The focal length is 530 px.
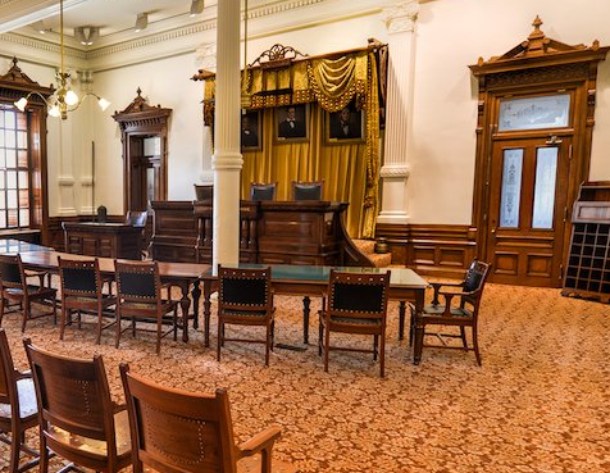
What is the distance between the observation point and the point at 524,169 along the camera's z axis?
8688 millimetres

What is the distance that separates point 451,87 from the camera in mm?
9046

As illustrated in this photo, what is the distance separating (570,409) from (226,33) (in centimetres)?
482

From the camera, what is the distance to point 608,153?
825 centimetres

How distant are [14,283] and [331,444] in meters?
4.07

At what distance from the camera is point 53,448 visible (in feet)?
6.95

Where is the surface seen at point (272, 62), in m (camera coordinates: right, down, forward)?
(-0.69, -3.24, 10.00)

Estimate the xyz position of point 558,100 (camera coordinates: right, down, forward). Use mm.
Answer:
(3513, -1940, 8493)

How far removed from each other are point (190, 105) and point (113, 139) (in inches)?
95.4

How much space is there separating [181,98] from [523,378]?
30.3 ft

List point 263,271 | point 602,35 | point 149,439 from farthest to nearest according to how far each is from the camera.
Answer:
point 602,35 > point 263,271 > point 149,439

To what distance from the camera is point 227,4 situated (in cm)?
598

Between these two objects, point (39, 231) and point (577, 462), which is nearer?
point (577, 462)

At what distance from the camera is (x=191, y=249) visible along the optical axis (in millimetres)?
9005

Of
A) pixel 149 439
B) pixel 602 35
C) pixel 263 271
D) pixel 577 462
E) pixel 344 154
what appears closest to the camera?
pixel 149 439

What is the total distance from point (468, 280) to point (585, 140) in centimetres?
421

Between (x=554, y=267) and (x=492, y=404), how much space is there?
5185 mm

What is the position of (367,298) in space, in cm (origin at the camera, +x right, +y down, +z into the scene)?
(46, 51, 445)

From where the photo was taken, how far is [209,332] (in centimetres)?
539

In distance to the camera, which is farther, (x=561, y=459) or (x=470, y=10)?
(x=470, y=10)

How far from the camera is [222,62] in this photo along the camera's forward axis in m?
5.99

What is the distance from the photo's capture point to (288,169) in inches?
408

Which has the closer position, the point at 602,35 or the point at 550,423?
the point at 550,423
